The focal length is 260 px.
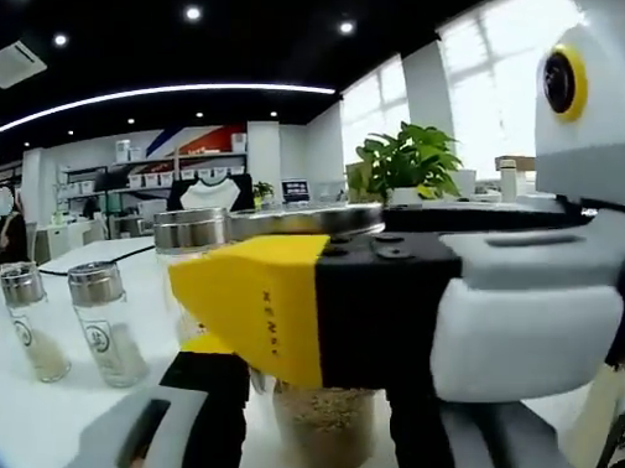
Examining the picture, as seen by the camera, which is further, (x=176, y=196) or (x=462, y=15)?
(x=462, y=15)

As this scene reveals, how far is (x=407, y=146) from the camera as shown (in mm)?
841

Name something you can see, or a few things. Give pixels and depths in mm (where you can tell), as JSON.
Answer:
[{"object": "white table", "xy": [1, 415]}, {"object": "potted plant", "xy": [410, 161], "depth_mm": 783}, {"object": "wider jar", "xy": [189, 232], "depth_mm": 146}]

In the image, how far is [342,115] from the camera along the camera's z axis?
4222 millimetres

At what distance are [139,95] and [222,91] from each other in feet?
5.237

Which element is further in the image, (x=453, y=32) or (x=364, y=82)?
(x=364, y=82)

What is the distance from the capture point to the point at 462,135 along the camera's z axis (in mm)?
2127

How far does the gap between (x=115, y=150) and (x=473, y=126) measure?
6.017m

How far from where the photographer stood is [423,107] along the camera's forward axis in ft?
8.127

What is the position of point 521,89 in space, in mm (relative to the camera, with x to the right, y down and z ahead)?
(1770, -1178, 1402)

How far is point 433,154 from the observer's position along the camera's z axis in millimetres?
734

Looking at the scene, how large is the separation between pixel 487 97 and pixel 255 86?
3130 millimetres

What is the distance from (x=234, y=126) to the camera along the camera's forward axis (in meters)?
5.007

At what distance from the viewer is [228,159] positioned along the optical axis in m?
4.901

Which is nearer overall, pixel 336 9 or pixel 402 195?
pixel 402 195

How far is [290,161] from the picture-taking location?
5.468 metres

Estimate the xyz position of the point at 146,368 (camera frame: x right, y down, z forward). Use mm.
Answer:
(-134, 111, 159)

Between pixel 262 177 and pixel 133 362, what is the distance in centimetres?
521.1
